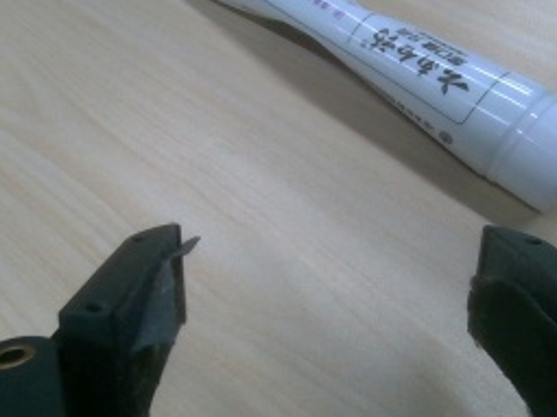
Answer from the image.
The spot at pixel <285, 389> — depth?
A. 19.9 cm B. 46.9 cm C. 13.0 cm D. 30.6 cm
C
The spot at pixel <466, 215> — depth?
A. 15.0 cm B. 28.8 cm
A
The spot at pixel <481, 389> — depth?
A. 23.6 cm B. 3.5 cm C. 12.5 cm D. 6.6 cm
C
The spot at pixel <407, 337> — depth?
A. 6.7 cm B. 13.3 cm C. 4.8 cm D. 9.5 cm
B
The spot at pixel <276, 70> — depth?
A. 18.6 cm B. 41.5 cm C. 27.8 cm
A
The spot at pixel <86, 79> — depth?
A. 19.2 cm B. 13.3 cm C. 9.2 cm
A
